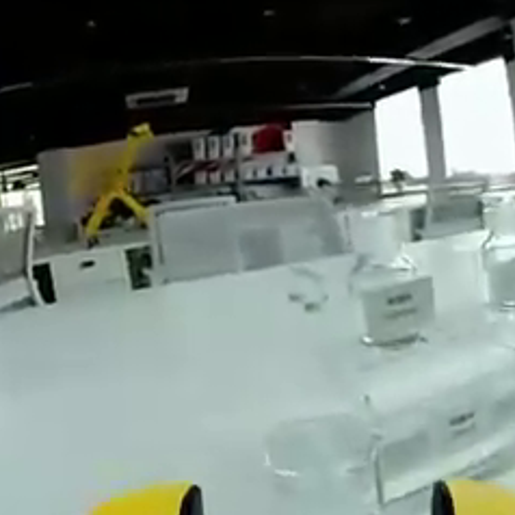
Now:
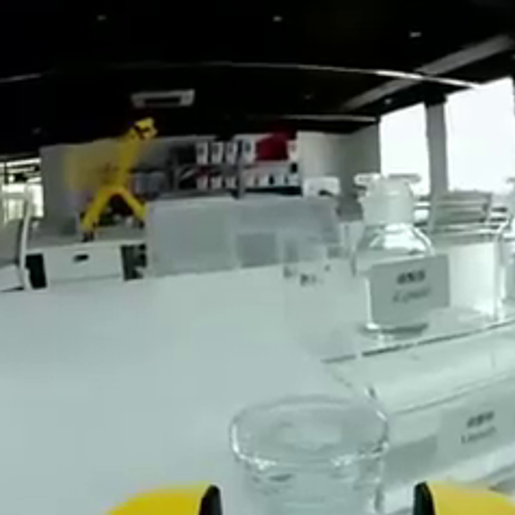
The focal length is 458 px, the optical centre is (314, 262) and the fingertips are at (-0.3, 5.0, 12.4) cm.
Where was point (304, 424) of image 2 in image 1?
[318, 436]
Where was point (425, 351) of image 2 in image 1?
[414, 359]
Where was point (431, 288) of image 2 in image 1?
[418, 307]
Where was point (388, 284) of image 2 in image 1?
[379, 306]
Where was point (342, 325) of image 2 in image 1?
[341, 340]
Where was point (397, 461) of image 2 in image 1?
[392, 457]
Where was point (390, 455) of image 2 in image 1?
[386, 452]
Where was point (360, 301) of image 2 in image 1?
[355, 320]
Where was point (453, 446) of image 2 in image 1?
[441, 443]
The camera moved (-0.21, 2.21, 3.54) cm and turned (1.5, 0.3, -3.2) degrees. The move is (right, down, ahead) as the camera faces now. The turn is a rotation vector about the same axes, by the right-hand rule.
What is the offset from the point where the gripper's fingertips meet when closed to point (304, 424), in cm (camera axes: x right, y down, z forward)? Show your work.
Match in image 1: (318, 436)
Lens distortion: too large to triangulate
Depth by eye ~ 11.0 cm
Right of the camera ~ -0.2 cm
Down from the camera ~ 4.1 cm
From the fingertips = (right, down, depth) - fingertips = (-0.2, 4.1, 11.0) - (-0.3, 5.0, 12.4) = (0.1, -0.9, -1.4) cm
Would the fingertips close on that exact spot? yes
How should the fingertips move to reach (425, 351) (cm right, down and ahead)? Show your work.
Match in image 1: (414, 359)
Lens distortion: small
Corrected for the turn = (414, 359) rotated by (-1.5, -0.3, 3.2) degrees = (406, 377)
Shift in y = 377 - 351 = 26 px
Pixels from centre = 377 - 262 = 115 px
Depth = (focal length * move down - pixels from centre * move ahead) / shift = (458 * 2.21 - 115 * 3.54) / 26 = (1012.18 - 407.1) / 26 = 605.08 / 26 = 23.3 cm
Right of the camera ~ 5.8 cm
Down from the camera ~ 4.7 cm
From the fingertips = (right, down, depth) - fingertips = (5.8, 4.7, 23.3) - (-0.3, 5.0, 12.4) = (6.1, -0.3, 10.9) cm
Would the fingertips close on that exact spot? no
